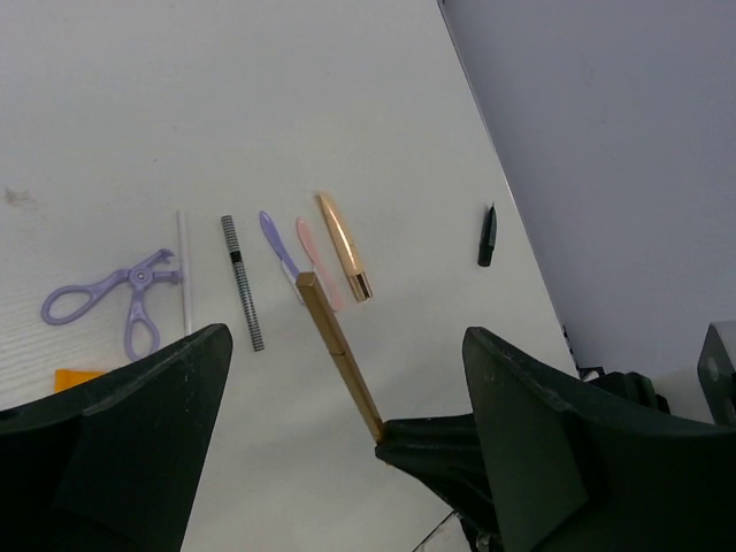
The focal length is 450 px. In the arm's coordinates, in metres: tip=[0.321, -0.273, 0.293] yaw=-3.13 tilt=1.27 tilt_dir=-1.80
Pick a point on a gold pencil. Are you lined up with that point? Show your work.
Gold pencil: pixel (339, 359)
Going straight down, the gripper lands at: (328, 339)
Error right in the picture ≈ 0.012 m
Error up in the picture ≈ -0.004 m
Picture right, in the arm's axes = (cos(yaw), sin(yaw)) = (cos(-3.13), sin(-3.13)) = (-1.000, -0.012)
Picture up, in the arm's axes = (-sin(yaw), cos(yaw)) = (0.012, -1.000)
Move = error right * picture right + error up * picture up = 0.012 * (-1.000, -0.012) + (-0.004) * (0.012, -1.000) = (-0.012, 0.004) m
Goal = tip + move = (0.321, -0.273) + (-0.012, 0.004) = (0.309, -0.269) m
Length of the move = sqrt((-0.012)^2 + 0.004^2) = 0.013 m
Lined up (within 0.02 m)? 0.013 < 0.02, so yes
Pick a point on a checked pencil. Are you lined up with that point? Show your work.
Checked pencil: pixel (242, 282)
Going straight down, the gripper lands at: (328, 339)
Error right in the picture ≈ 0.061 m (measured in the arm's xy plane; from this camera angle, the point appears left of the landing spot)
Error up in the picture ≈ 0.096 m
Picture right, in the arm's axes = (cos(yaw), sin(yaw)) = (cos(-3.13), sin(-3.13)) = (-1.000, -0.012)
Picture up, in the arm's axes = (-sin(yaw), cos(yaw)) = (0.012, -1.000)
Move = error right * picture right + error up * picture up = 0.061 * (-1.000, -0.012) + 0.096 * (0.012, -1.000) = (-0.060, -0.097) m
Goal = tip + move = (0.321, -0.273) + (-0.060, -0.097) = (0.261, -0.370) m
Length of the move = sqrt((-0.060)^2 + (-0.097)^2) = 0.114 m
Lined up (within 0.02 m)? 0.114 >= 0.02, so no
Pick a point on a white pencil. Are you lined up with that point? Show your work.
White pencil: pixel (184, 268)
Going straight down, the gripper lands at: (328, 339)
Error right in the picture ≈ 0.010 m (measured in the arm's xy plane; from this camera angle, the point appears left of the landing spot)
Error up in the picture ≈ 0.100 m
Picture right, in the arm's axes = (cos(yaw), sin(yaw)) = (cos(-3.13), sin(-3.13)) = (-1.000, -0.012)
Picture up, in the arm's axes = (-sin(yaw), cos(yaw)) = (0.012, -1.000)
Move = error right * picture right + error up * picture up = 0.010 * (-1.000, -0.012) + 0.100 * (0.012, -1.000) = (-0.009, -0.100) m
Goal = tip + move = (0.321, -0.273) + (-0.009, -0.100) = (0.312, -0.373) m
Length of the move = sqrt((-0.009)^2 + (-0.100)^2) = 0.100 m
Lined up (within 0.02 m)? 0.100 >= 0.02, so no
